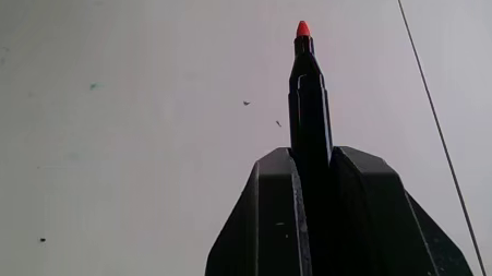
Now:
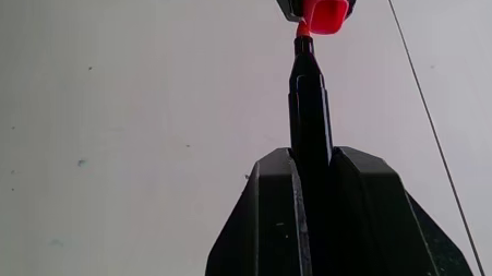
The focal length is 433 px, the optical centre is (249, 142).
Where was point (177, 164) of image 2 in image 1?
[184, 91]
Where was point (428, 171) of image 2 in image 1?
[416, 105]
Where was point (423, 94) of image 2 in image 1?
[413, 35]
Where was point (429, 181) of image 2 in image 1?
[416, 114]
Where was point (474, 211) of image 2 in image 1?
[457, 141]
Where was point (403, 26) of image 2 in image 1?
out of view
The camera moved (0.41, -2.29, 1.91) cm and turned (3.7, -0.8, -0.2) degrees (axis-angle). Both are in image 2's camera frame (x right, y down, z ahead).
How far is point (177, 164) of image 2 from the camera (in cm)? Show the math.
Match in image 1: (184, 91)
Lens distortion: small
Corrected for the turn = (184, 91) rotated by (-3.7, 0.8, 0.2) degrees = (191, 119)
Parallax in y = 119 - 164 = -45 px
Pixels from centre = 119 - 142 = -23 px
Depth = (focal length * move down - pixels from centre * move ahead) / parallax = (433 * (-2.29) - (-23) * 1.91) / (-45) = (-991.57 - (-43.93)) / (-45) = -947.64 / (-45) = 21.1 cm
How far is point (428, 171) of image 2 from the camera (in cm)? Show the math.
Match in image 1: (416, 105)
Lens distortion: small
Corrected for the turn = (416, 105) rotated by (-3.7, 0.8, 0.2) degrees = (422, 134)
Parallax in y = 134 - 171 = -37 px
Pixels from centre = 134 - 142 = -8 px
Depth = (focal length * move down - pixels from centre * move ahead) / parallax = (433 * (-2.29) - (-8) * 1.91) / (-37) = (-991.57 - (-15.28)) / (-37) = -976.29 / (-37) = 26.4 cm
